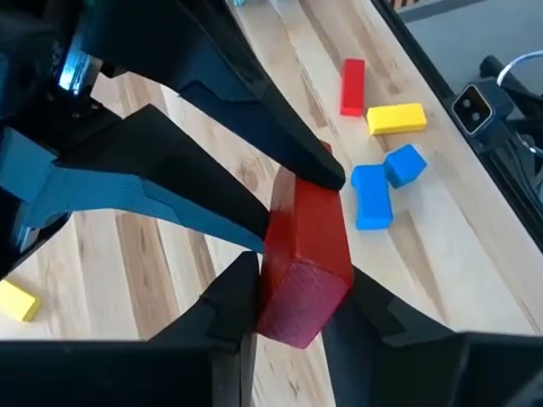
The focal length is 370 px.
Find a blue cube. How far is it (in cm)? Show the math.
Location: (404, 164)
Edges: (387, 175), (421, 156)
Apparent size = √((421 - 387)² + (175 - 156)²) = 39 px
True size ≈ 4.0 cm
Depth = focal length · true size / apparent size = 370 · 4.0 / 39 = 37.9 cm
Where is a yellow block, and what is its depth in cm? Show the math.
Location: (402, 118)
Edges: (368, 121), (424, 116)
Apparent size = √((424 - 368)² + (121 - 116)²) = 56 px
True size ≈ 6.5 cm
Depth = focal length · true size / apparent size = 370 · 6.5 / 56 = 42.9 cm
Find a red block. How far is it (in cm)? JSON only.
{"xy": [354, 66], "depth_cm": 45.7}
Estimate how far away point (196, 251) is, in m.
0.39
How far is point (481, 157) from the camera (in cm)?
41.4
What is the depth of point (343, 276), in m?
0.08
